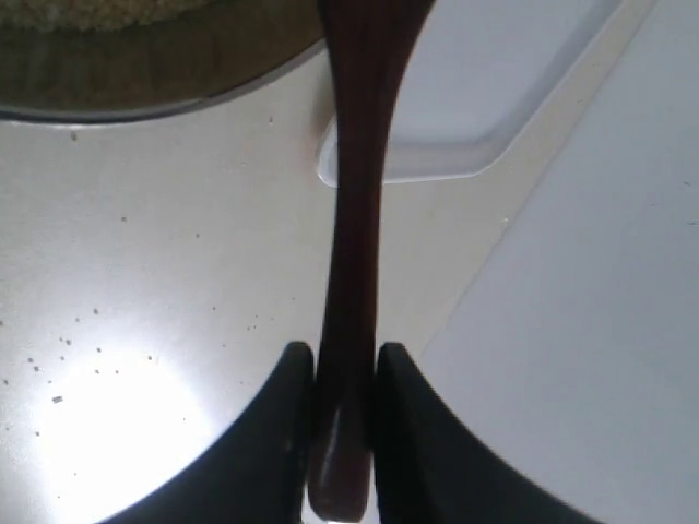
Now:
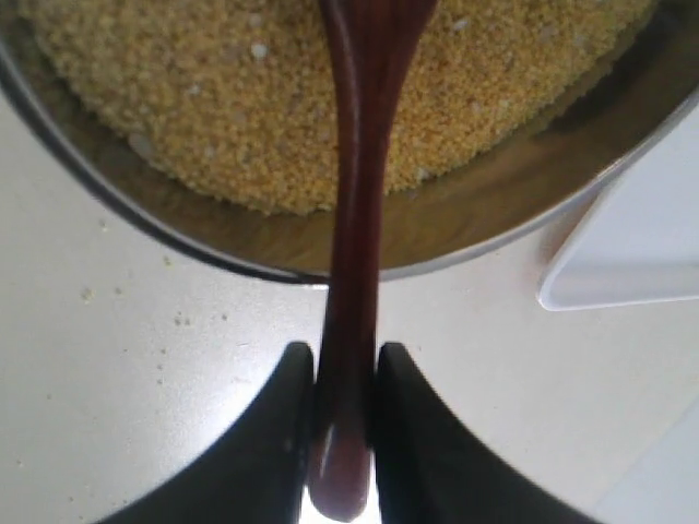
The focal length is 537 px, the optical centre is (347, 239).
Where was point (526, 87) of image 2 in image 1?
out of view
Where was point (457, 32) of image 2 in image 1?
out of view
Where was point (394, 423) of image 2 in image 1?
on the gripper
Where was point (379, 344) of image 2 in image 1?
[145, 229]
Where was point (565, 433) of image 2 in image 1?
hidden
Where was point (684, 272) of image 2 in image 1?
[452, 152]
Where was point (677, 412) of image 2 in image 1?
[458, 295]
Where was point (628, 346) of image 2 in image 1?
[411, 231]
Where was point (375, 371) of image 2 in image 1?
on the gripper
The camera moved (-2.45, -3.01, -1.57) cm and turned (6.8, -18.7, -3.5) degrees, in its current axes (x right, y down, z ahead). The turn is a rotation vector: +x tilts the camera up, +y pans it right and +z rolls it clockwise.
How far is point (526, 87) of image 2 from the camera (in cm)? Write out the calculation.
Match in image 1: out of view, so can't triangulate
Depth by eye: about 12.6 cm
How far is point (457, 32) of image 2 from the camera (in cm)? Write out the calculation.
Match in image 1: out of view, so can't triangulate
Depth by eye: about 11.6 cm
